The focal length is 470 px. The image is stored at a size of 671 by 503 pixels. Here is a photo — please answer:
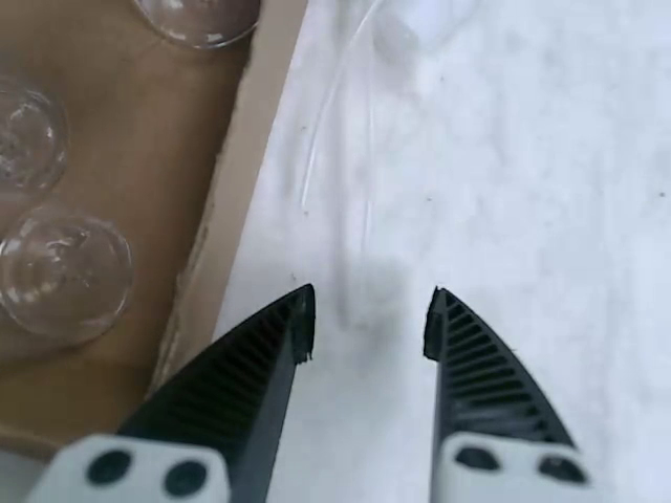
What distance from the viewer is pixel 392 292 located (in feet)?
0.468

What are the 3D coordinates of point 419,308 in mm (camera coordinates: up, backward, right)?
(-17, -142, 22)

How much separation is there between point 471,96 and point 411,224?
0.044 m

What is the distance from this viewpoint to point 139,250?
14.3 cm

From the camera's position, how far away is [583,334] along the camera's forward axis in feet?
0.464

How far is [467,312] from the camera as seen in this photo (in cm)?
11.7

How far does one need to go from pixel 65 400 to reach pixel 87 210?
55 mm

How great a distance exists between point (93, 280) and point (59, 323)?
0.053 ft

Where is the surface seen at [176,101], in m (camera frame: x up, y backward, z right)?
(0.046, -0.145, -0.052)

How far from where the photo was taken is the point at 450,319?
116 mm

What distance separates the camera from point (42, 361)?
0.140 metres

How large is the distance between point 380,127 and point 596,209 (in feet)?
0.230

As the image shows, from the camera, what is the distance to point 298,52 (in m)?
0.148

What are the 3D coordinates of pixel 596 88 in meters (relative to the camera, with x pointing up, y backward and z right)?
(0.051, -0.147, 0.077)

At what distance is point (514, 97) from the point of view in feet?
0.480

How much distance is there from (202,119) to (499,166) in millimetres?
92

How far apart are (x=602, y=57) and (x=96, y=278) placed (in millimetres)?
169

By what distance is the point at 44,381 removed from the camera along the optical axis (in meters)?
0.134
